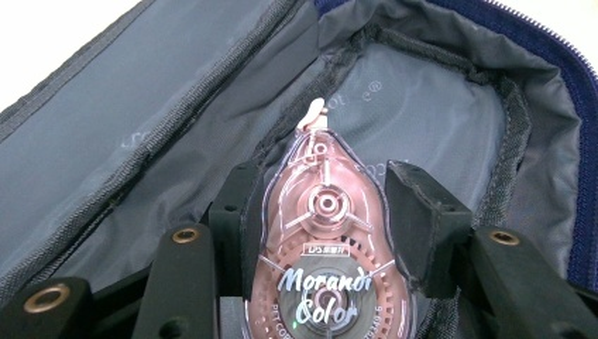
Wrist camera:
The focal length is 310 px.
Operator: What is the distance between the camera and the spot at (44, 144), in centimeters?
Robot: The depth is 12.8 cm.
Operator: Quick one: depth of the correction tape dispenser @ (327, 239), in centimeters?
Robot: Depth: 8.8 cm.
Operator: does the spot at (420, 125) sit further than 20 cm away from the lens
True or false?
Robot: false
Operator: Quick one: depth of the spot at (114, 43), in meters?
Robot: I'd estimate 0.152 m.
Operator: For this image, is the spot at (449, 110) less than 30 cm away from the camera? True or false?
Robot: true
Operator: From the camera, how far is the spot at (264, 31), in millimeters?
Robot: 124 mm or so.
